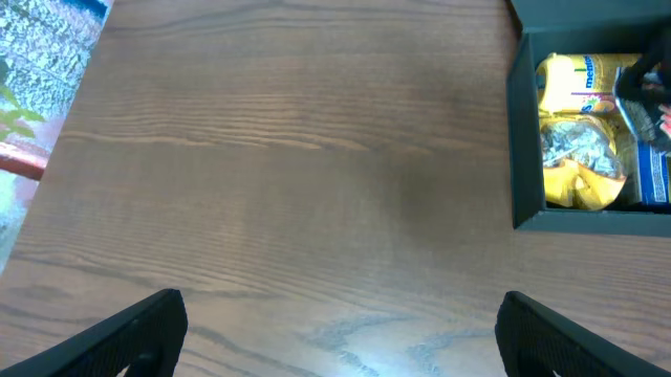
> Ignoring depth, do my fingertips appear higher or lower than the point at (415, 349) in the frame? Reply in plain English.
The fingertips are higher in the frame.
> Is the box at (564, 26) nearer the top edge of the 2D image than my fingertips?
Yes.
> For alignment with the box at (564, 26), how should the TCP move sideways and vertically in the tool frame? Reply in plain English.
Adjust 21.4 cm right and 7.0 cm up.
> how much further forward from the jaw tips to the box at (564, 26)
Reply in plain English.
Roughly 28.3 cm.
